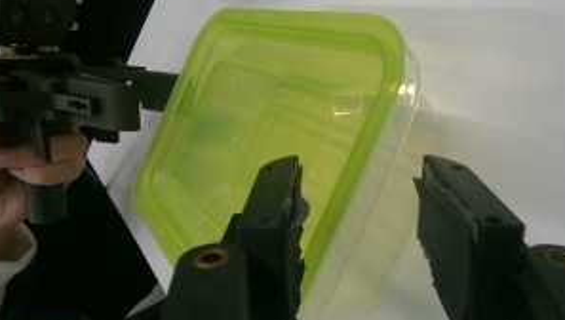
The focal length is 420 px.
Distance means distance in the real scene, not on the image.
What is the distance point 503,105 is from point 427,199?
6.4 centimetres

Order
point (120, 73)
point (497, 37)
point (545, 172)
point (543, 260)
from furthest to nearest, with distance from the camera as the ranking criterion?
point (120, 73)
point (497, 37)
point (545, 172)
point (543, 260)

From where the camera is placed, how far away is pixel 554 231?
110 mm

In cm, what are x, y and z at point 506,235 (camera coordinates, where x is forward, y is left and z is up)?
(6.6, -3.8, -1.3)

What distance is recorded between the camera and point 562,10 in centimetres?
12.6

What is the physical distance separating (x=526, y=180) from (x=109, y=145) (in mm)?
434

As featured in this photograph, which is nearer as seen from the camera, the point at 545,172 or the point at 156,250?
the point at 545,172

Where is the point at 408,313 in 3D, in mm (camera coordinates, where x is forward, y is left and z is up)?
(139, -44, -53)

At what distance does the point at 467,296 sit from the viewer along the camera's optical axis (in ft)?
0.23

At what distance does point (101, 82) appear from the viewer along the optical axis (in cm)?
21.6

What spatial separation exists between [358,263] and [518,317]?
0.10m

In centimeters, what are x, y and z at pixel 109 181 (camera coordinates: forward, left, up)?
(43.0, 17.0, -2.2)

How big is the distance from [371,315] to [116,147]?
14.38 inches

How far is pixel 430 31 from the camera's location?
0.17 m

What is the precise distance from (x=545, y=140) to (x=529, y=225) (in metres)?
0.03

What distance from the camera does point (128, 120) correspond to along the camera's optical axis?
0.22 meters

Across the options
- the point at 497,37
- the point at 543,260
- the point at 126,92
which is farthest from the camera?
the point at 126,92

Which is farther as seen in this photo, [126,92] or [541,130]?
[126,92]

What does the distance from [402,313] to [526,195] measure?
58 millimetres

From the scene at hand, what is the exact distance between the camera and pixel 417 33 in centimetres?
17.2

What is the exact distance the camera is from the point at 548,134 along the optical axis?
0.12m

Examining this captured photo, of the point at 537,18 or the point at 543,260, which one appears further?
the point at 537,18

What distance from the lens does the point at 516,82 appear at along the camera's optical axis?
13.1 cm
